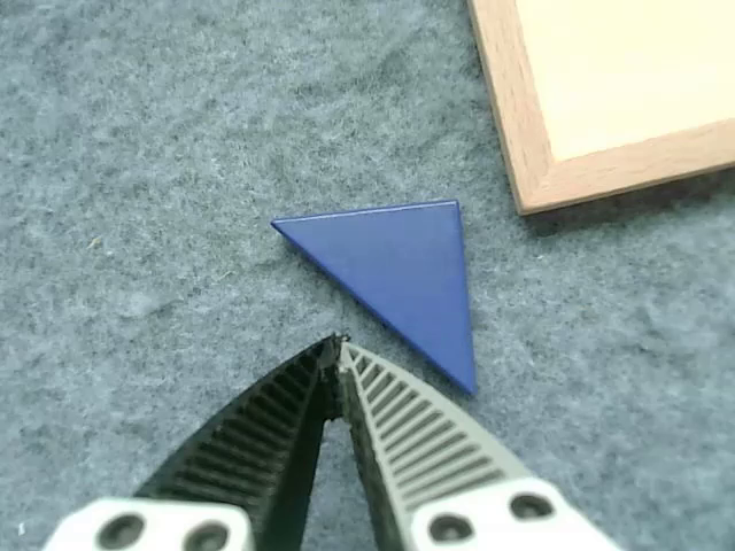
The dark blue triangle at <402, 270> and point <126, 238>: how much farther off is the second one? The range offset of point <126, 238> beyond the dark blue triangle at <402, 270> is 23 mm.
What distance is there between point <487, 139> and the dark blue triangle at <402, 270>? A straight line from point <487, 139> to the dark blue triangle at <402, 270> would be 40 mm long.
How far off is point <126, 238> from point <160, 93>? The segment joining point <160, 93> and point <126, 238> has a length of 42 mm.
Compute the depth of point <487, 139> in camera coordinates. Point <487, 139> lies at roughly 130 mm from the camera.
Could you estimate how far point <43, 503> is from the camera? Point <43, 503> lies at roughly 146 mm from the camera.
